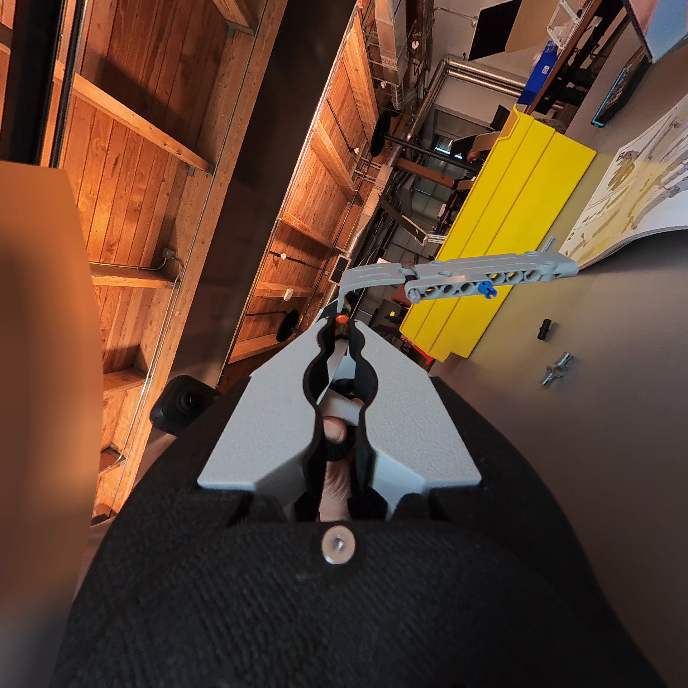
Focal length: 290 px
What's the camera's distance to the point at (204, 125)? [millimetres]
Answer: 2855 mm
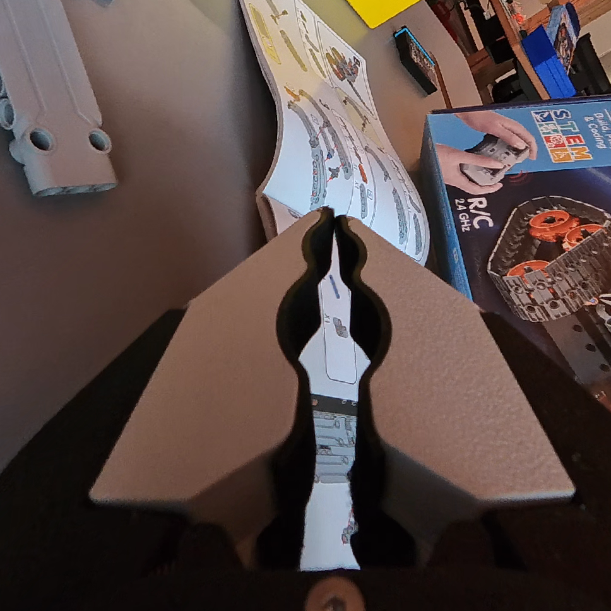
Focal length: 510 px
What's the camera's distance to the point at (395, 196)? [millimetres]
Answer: 266 mm
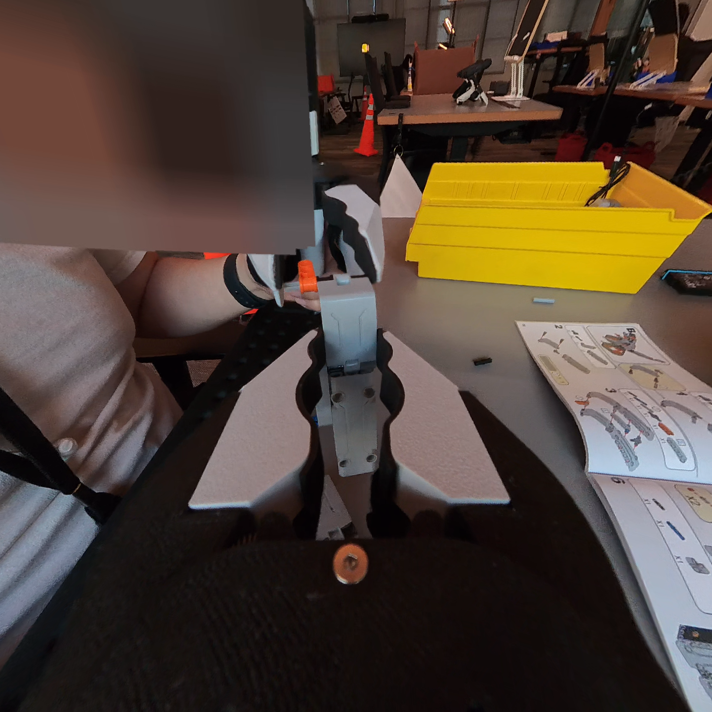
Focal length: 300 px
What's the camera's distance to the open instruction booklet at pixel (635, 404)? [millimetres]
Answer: 231 mm
